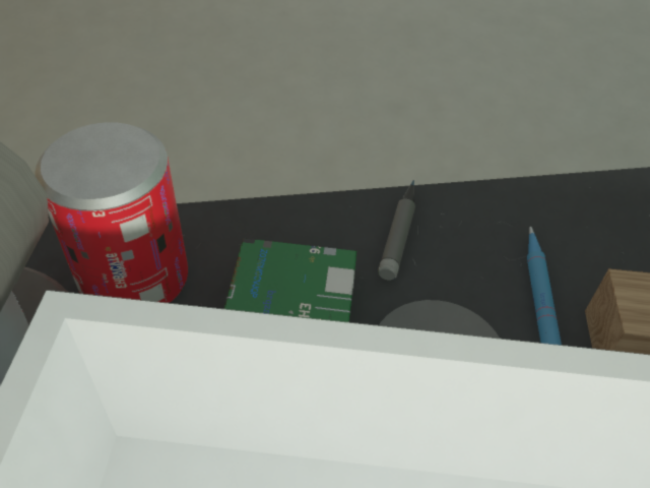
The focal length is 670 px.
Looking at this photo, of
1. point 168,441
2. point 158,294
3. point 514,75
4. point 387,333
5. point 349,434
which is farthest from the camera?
point 514,75

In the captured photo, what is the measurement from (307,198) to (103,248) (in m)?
0.18

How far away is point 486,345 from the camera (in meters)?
0.29

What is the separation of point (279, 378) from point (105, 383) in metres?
0.09

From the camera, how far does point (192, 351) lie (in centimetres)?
30.6

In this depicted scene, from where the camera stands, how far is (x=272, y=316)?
30.1 cm

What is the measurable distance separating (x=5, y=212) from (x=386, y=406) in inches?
8.18

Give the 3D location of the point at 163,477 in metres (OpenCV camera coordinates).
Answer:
(-0.090, 0.129, 0.369)

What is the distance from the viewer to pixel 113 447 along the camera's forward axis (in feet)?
1.24

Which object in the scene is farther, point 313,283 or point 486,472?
point 313,283

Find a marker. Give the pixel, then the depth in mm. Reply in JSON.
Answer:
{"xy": [397, 236], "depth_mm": 481}

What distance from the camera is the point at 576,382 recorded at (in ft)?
0.96

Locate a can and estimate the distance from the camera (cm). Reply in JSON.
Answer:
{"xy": [115, 211], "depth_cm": 36.5}

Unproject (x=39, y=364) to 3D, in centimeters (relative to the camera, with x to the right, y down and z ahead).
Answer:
(-12.0, 5.1, 28.1)

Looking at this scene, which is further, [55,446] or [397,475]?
[397,475]

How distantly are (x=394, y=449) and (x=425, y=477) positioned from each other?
0.100 feet

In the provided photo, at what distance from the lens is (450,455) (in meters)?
0.36

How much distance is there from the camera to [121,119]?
1.73 metres

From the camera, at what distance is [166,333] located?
11.71 inches
